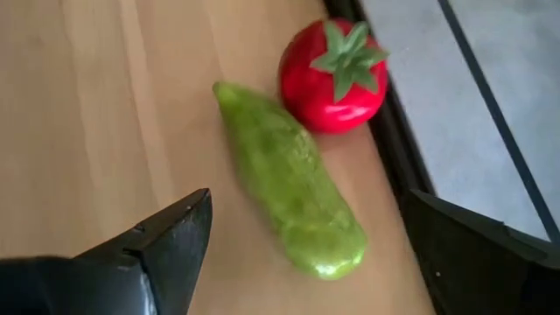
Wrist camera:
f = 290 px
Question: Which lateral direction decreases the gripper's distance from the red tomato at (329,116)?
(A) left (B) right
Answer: B

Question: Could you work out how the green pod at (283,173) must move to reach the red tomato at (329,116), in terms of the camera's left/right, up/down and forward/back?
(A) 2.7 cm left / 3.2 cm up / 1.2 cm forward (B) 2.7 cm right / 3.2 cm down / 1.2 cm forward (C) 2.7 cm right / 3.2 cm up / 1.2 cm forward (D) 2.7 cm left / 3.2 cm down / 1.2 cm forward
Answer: C

